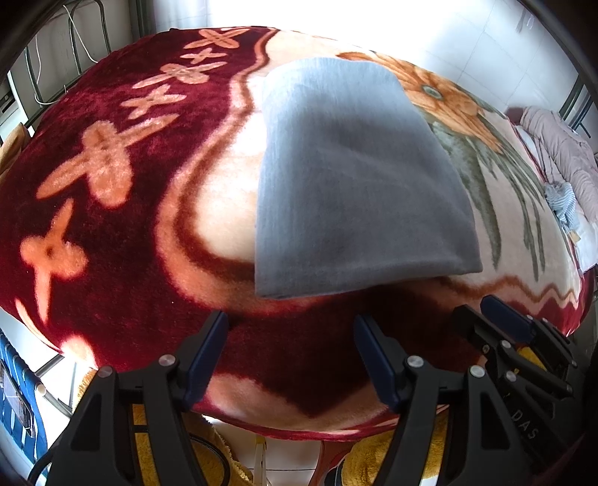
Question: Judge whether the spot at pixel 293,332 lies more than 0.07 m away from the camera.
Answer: Yes.

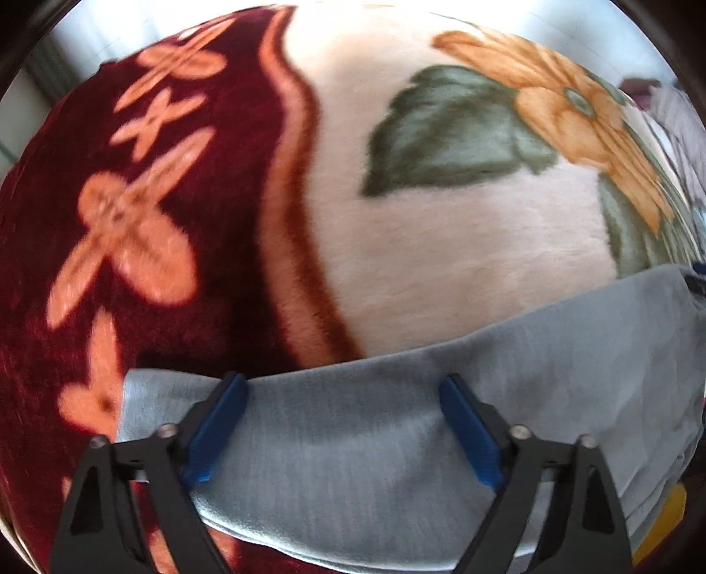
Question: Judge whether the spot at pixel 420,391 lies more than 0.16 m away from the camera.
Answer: No.

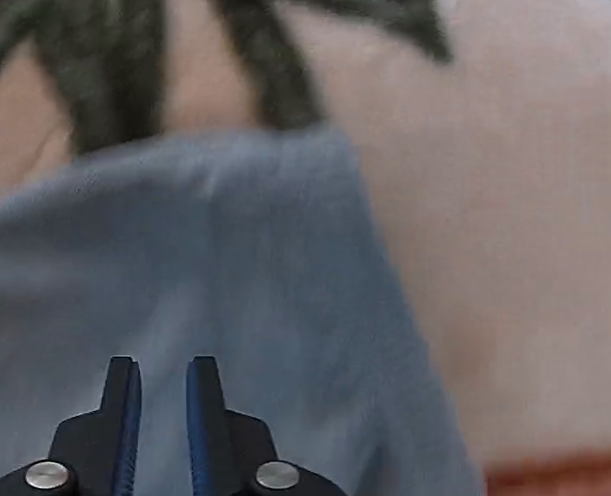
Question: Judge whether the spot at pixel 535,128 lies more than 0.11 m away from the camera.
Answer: Yes.

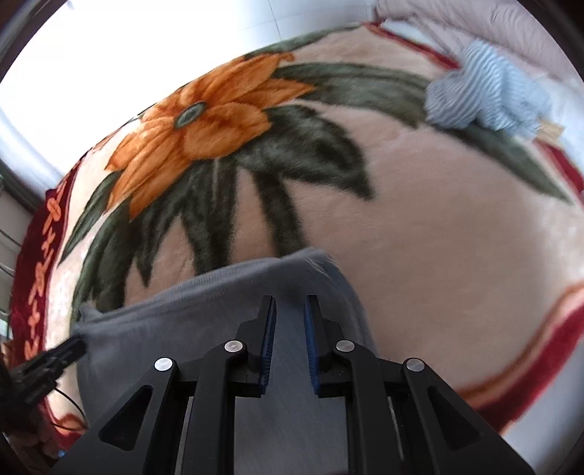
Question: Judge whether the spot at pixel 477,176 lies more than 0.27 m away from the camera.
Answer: No.

